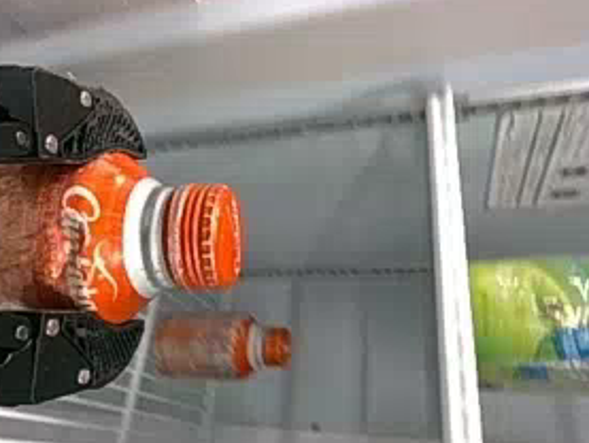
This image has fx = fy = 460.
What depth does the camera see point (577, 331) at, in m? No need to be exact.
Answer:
0.22
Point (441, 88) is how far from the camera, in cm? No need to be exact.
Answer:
30
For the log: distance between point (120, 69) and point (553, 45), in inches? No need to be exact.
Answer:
11
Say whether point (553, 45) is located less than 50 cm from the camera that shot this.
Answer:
Yes.
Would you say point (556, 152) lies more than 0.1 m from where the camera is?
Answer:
Yes.
